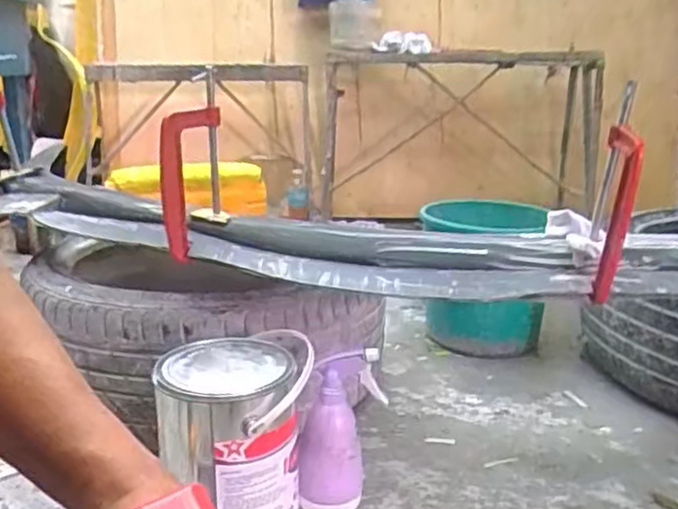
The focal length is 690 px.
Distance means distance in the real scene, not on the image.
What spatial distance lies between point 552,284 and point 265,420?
1.213ft

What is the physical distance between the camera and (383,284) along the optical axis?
848 mm

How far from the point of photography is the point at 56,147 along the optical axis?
1489mm

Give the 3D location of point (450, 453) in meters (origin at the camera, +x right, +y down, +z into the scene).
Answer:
(0.166, 0.296, 1.028)

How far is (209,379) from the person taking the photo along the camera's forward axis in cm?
77.3

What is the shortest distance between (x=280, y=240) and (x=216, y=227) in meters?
0.10

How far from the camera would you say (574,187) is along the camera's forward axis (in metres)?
2.45

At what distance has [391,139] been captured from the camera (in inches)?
98.04

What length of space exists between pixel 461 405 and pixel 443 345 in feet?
0.84

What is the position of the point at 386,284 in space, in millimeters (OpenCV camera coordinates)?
(58, 38, 848)

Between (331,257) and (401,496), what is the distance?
33.0cm

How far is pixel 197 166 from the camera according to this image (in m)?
1.74

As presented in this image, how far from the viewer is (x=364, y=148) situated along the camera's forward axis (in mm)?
2528

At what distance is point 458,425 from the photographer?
1.12 metres

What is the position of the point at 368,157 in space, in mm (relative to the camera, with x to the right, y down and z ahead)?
(107, -358, 2541)

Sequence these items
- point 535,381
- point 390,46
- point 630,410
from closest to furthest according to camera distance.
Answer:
point 630,410
point 535,381
point 390,46

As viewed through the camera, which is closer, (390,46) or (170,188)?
(170,188)

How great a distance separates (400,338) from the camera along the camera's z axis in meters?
1.46

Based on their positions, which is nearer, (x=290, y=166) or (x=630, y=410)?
(x=630, y=410)

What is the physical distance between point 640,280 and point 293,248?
43.0 cm

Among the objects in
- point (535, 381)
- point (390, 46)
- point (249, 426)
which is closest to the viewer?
point (249, 426)

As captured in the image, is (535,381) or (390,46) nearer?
(535,381)

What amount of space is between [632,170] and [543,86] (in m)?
1.73
